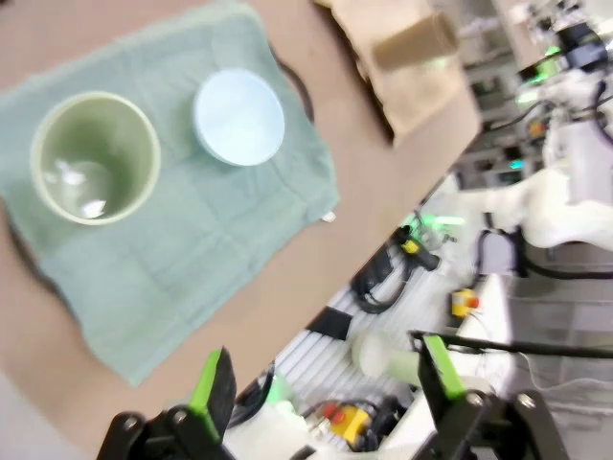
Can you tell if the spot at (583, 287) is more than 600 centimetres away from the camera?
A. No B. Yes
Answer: A. No
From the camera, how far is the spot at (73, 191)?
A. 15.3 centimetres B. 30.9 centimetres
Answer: B. 30.9 centimetres
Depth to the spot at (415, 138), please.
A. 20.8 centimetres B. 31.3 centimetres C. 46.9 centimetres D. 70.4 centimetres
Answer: D. 70.4 centimetres
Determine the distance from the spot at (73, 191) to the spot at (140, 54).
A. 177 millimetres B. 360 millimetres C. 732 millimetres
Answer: A. 177 millimetres
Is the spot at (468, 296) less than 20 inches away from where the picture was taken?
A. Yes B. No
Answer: B. No
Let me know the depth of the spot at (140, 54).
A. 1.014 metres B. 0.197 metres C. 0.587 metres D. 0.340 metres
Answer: D. 0.340 metres
